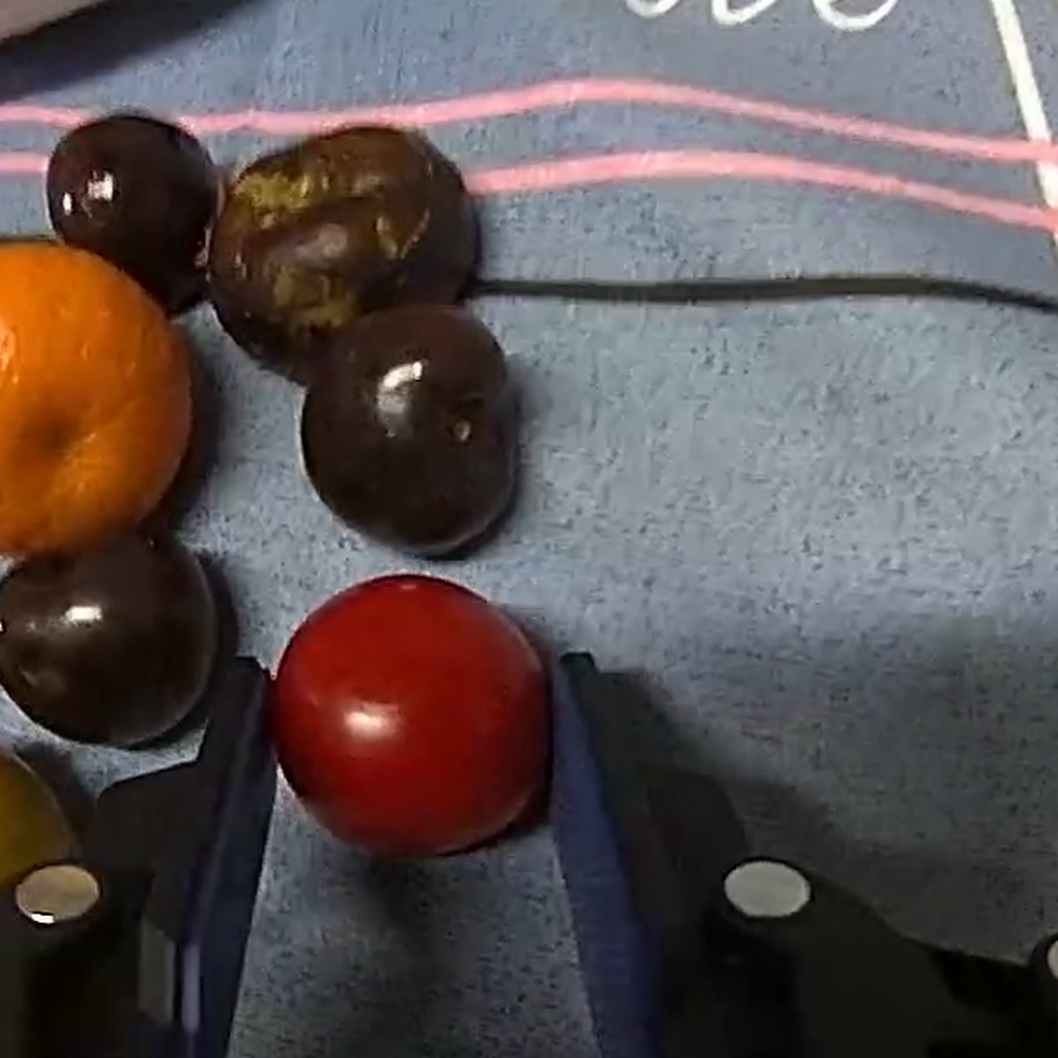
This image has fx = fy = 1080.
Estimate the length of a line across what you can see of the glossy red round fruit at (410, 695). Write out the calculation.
Actual span ≈ 3.1 cm
Opposite edges: (410, 575), (410, 856)
Span in pixels = 856 - 575 = 281 px
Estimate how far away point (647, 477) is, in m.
0.14
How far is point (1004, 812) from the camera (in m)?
0.11
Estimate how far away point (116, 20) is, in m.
0.23
